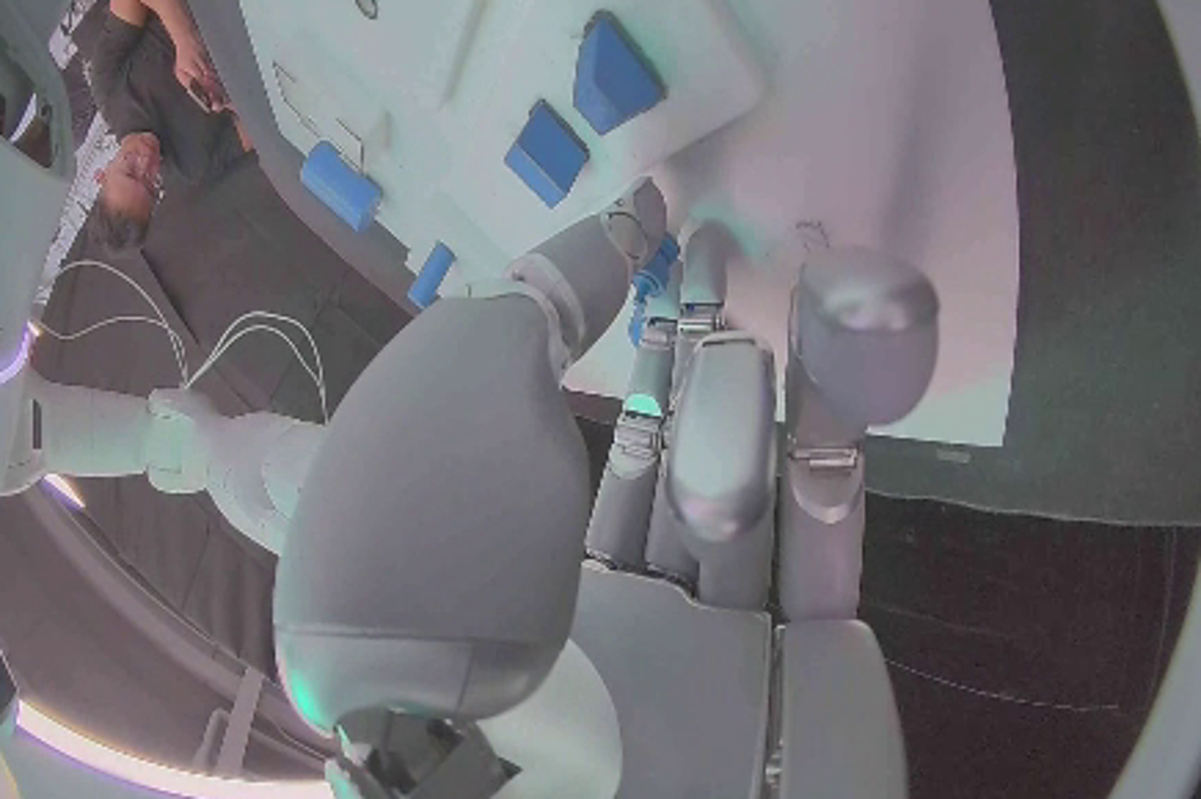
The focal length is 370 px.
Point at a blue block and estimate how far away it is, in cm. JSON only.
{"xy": [615, 81], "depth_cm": 7.6}
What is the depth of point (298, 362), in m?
1.08
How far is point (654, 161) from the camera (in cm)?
10.2
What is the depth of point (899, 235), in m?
0.08
